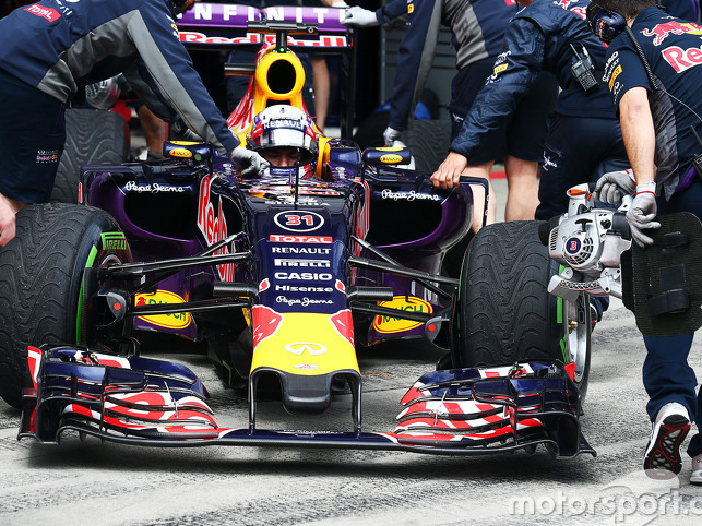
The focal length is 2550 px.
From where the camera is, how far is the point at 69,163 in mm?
16270

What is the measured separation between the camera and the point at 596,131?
1278cm

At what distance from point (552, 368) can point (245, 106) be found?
495cm

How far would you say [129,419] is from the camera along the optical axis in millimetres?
8924

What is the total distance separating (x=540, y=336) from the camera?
10052 millimetres

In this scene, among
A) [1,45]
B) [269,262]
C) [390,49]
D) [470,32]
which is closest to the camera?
[269,262]

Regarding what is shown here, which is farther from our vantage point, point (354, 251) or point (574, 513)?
point (354, 251)

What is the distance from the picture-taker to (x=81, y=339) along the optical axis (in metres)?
10.1

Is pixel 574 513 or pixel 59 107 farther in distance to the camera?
pixel 59 107

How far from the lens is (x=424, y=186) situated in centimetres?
1250

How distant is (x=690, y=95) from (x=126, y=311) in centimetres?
263

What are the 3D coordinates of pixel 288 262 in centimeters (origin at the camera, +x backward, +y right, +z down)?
(-995, -24, 0)

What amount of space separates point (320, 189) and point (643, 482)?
111 inches

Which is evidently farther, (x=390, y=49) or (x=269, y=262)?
(x=390, y=49)

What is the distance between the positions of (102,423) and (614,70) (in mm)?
2270

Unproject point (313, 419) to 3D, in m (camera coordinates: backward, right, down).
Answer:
(-10.52, -0.15, 0.65)

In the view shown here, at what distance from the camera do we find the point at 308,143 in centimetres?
1223

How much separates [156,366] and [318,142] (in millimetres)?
4103

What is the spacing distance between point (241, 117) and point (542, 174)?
67.0 inches

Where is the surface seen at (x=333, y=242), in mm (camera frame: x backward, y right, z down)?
(-10203, -70, -81)

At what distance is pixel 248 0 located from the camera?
19.4m

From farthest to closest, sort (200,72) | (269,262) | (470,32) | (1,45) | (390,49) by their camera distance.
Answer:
(390,49) → (200,72) → (470,32) → (1,45) → (269,262)

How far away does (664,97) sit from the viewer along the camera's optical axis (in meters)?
9.24
